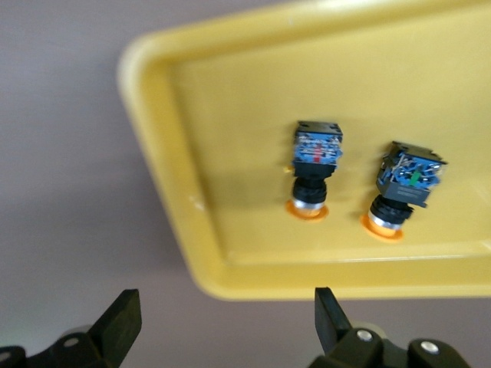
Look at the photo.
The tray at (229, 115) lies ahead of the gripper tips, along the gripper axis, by 10.3 cm.
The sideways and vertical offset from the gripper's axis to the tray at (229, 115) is 0.3 cm left and 10.8 cm up.
